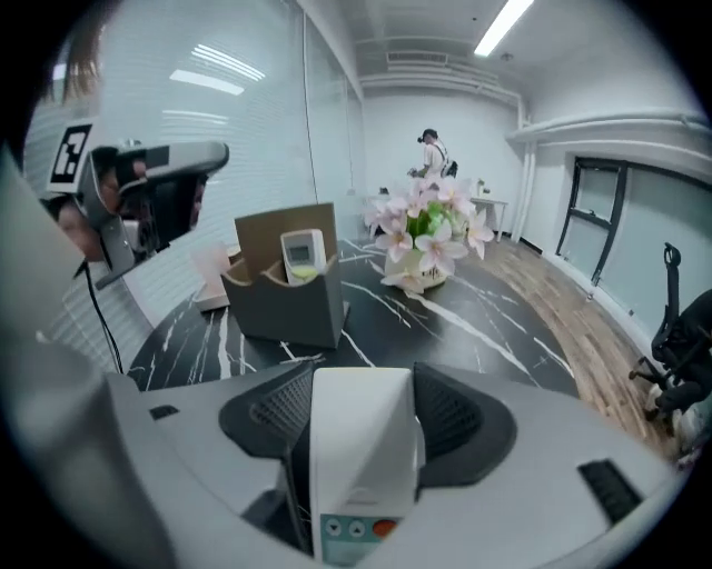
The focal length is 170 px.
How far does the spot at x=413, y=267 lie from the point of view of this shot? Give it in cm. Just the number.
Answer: 25.9
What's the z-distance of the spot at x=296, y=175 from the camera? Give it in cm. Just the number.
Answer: 84.3
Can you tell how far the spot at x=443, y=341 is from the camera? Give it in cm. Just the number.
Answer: 20.7
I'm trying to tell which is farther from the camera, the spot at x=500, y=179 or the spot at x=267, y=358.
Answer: spot at x=500, y=179
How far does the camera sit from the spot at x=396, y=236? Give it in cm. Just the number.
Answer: 24.9
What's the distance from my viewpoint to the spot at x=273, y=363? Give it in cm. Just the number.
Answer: 19.2
